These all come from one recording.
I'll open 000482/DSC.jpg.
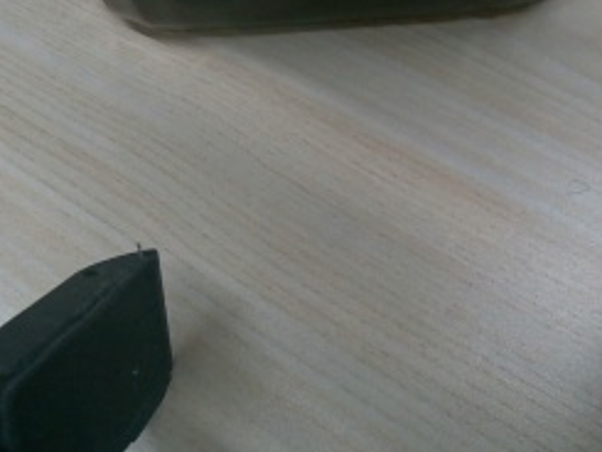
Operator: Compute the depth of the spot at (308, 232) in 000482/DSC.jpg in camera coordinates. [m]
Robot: 0.111m.
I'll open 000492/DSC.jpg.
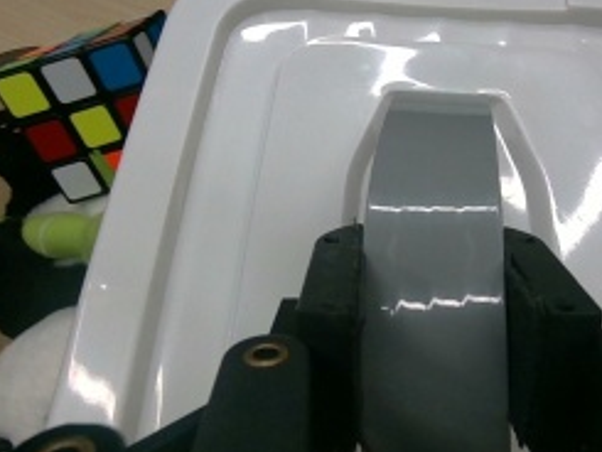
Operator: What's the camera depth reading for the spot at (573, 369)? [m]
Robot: 0.069m.
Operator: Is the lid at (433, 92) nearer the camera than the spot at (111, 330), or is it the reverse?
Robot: The spot at (111, 330).
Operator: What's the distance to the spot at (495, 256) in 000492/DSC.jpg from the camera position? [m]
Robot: 0.082m.
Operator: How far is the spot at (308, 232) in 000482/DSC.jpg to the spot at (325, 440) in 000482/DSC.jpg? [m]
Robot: 0.041m.
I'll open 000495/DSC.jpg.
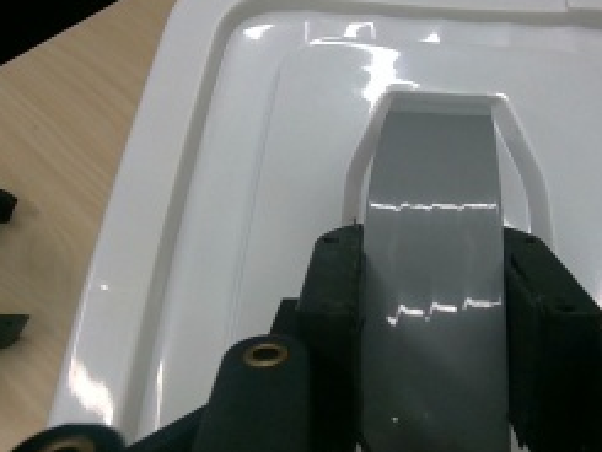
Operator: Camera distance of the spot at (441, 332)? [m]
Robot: 0.080m.
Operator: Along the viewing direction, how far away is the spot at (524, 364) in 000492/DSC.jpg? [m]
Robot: 0.074m.
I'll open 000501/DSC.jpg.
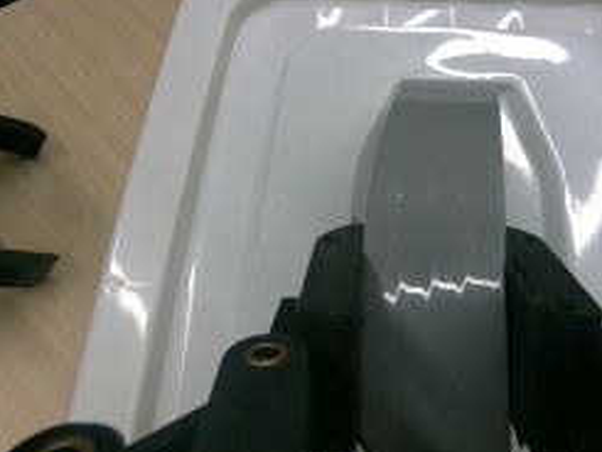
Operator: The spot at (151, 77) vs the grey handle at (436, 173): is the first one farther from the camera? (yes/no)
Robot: Yes.
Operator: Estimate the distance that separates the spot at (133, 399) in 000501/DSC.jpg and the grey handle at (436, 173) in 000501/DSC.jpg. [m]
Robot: 0.072m.
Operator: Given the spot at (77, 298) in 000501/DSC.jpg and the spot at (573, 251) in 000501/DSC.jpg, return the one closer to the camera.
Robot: The spot at (573, 251) in 000501/DSC.jpg.
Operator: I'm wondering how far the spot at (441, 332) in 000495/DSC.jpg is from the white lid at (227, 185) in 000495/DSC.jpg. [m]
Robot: 0.092m.
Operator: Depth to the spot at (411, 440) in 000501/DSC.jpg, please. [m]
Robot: 0.077m.
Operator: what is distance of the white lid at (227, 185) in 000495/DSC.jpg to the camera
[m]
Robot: 0.158m.
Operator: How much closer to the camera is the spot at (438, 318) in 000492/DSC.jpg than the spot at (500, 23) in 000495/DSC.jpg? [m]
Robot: 0.091m.
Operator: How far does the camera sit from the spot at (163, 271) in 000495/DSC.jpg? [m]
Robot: 0.132m.
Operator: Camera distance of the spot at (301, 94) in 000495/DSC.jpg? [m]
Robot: 0.169m.
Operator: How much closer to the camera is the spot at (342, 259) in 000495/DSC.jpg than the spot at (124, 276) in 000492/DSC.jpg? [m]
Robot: 0.044m.
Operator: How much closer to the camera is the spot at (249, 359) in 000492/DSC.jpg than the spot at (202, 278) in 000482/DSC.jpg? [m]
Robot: 0.039m.
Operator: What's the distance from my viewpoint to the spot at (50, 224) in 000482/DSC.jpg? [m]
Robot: 0.119m.
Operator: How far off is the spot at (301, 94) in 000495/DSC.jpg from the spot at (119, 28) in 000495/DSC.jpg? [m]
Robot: 0.394m.
